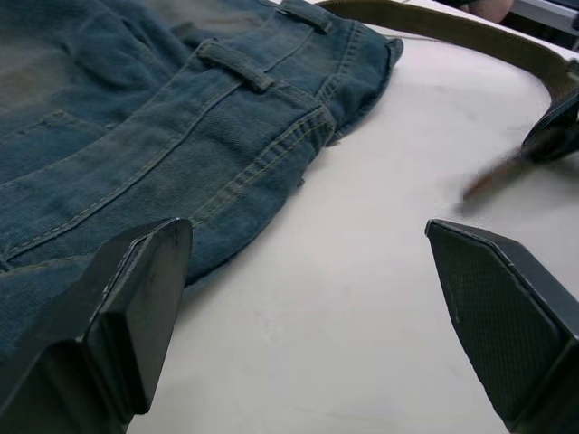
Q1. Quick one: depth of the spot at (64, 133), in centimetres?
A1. about 20.3 cm

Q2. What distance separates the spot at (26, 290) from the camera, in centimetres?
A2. about 12.8 cm

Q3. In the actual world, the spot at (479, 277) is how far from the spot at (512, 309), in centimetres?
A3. about 1.1 cm

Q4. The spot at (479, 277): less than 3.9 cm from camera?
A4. no

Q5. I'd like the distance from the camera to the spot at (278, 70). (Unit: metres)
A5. about 0.257 m

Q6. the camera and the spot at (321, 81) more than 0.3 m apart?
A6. no

